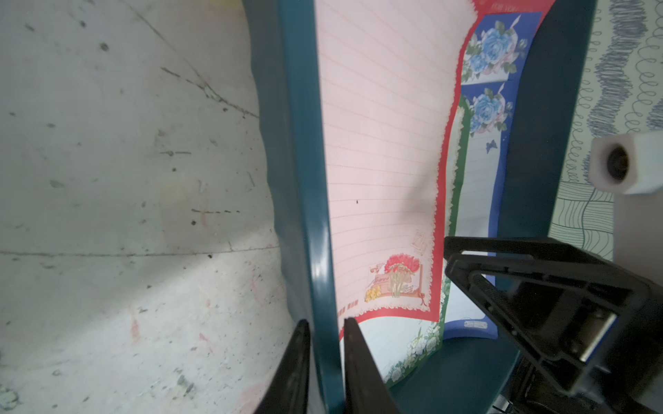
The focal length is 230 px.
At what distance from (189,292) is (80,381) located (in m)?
0.047

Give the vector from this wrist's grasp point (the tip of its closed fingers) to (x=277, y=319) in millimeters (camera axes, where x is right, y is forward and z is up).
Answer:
(-30, 48, -18)

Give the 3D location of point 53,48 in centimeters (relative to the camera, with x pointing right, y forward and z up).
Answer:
(-8.7, 7.4, 4.6)

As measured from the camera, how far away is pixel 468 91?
0.182m

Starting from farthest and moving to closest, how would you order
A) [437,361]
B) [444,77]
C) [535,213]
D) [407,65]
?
[437,361], [535,213], [444,77], [407,65]

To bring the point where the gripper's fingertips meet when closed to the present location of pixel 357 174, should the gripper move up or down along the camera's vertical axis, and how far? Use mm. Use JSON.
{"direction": "up", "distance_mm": 65}

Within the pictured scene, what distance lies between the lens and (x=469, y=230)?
9.04 inches

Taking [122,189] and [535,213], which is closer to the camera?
[122,189]

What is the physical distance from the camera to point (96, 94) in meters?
0.081

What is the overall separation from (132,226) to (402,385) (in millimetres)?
260

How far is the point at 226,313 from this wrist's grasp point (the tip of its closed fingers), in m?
0.061

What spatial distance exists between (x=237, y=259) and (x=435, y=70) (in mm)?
163

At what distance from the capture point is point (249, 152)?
11.4cm

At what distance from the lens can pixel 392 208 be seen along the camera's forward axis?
0.546ft

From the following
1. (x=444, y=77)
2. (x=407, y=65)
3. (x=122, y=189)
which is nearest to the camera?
(x=122, y=189)

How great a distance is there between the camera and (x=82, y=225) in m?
0.085

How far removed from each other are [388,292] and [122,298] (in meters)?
0.165

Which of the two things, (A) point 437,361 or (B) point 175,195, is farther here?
(A) point 437,361

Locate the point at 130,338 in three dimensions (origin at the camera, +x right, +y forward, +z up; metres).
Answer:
(-0.085, 0.101, -0.056)

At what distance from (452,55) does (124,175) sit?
19.7 centimetres

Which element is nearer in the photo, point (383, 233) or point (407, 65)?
point (407, 65)

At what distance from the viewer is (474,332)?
0.867ft

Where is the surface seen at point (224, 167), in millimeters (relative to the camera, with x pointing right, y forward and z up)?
(-48, 109, 15)

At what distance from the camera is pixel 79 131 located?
8.0cm

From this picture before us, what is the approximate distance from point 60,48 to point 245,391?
0.171 meters

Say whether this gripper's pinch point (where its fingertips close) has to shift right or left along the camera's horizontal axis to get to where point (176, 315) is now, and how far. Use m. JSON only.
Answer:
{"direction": "left", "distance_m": 0.071}

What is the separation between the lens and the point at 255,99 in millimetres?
111
